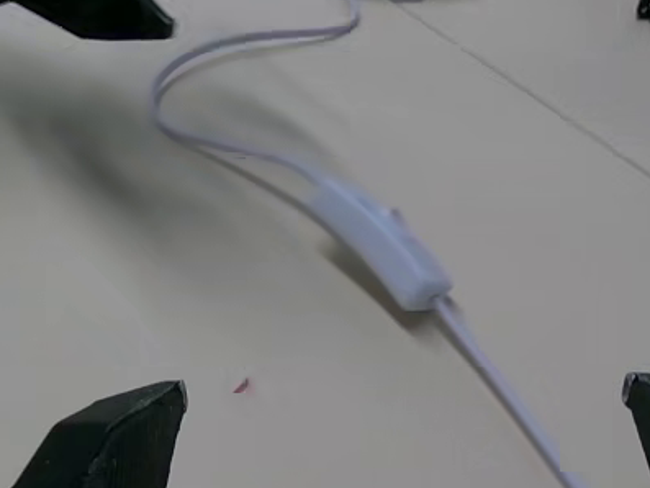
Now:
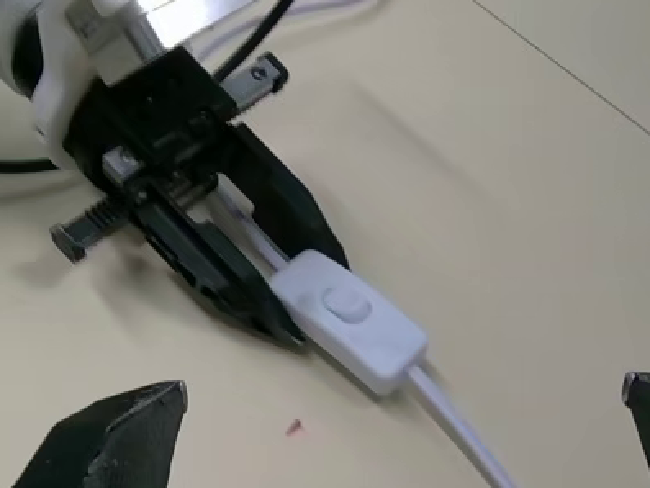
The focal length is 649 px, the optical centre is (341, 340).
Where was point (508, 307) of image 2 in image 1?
[475, 287]
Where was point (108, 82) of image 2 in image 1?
moved
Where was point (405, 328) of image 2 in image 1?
moved
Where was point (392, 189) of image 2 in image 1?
[358, 181]
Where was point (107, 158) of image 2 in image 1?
moved
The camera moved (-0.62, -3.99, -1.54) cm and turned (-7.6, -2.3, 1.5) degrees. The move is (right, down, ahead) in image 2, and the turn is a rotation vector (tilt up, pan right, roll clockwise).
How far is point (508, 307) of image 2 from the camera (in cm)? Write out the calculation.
Same point in image 1: (475, 287)
Lens distortion: small
With the camera's turn undone = (475, 287) rotated by (7.6, 2.3, -1.5) degrees = (503, 194)
Shift in y = 194 - 307 = -113 px
Pixels from centre = 194 - 340 = -146 px
Depth = (focal length * move down - pixels from centre * move ahead) / shift = (649 * (-3.99) - (-146) * (-1.54)) / (-113) = (-2589.51 - 224.84) / (-113) = -2814.35 / (-113) = 24.9 cm
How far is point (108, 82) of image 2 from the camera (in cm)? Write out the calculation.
Same point in image 1: it moved, so can't triangulate
Depth by eye ~ 19.5 cm
